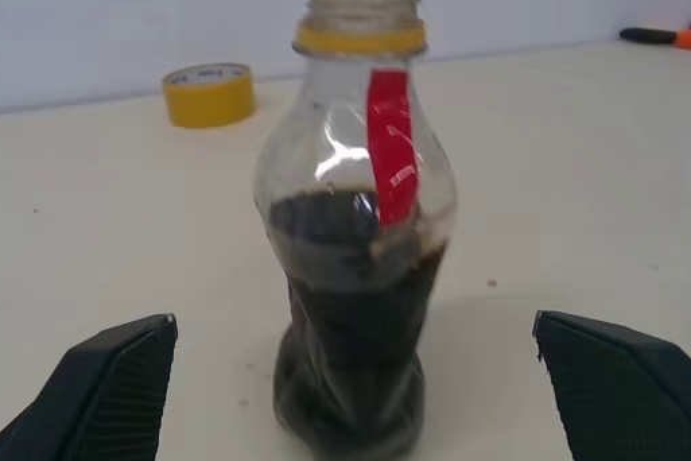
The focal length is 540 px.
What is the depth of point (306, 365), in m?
0.18
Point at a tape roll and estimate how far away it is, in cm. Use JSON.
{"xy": [208, 95], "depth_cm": 50.3}
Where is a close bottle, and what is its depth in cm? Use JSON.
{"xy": [345, 352], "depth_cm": 15.9}
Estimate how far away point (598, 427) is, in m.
0.08
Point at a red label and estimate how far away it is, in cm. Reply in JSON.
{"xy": [402, 169], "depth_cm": 13.5}
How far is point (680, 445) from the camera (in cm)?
6.5
